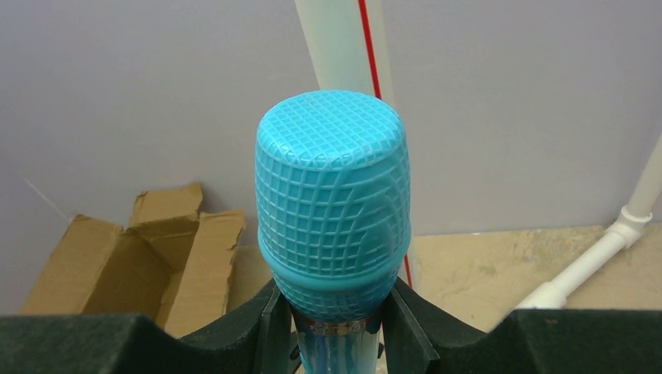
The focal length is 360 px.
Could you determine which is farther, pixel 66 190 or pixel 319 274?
pixel 66 190

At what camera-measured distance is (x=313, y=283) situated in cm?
8.9

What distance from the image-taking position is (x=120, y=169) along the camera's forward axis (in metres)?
0.58

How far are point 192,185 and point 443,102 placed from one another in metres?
0.40

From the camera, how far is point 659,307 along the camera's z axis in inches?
16.40

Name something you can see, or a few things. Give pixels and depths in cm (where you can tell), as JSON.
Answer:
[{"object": "pipe", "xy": [343, 34]}, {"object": "box", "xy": [126, 265], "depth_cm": 54.9}, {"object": "blue mic", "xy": [333, 209], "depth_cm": 7.8}]

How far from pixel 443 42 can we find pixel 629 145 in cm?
27.1

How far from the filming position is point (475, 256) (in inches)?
20.85

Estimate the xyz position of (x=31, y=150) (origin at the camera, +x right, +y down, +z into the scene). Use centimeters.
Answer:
(-46.6, -5.7, 57.3)

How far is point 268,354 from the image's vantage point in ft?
0.26

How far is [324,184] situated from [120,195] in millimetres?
650

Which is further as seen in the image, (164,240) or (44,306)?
(164,240)

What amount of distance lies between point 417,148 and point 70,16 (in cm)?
44.3

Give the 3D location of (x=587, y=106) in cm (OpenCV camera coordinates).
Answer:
(29.4, -9.2, 39.9)

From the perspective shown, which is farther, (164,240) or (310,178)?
(164,240)

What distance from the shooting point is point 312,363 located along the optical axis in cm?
12.3

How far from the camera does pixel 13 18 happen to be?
0.43 meters

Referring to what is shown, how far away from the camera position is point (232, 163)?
541 mm
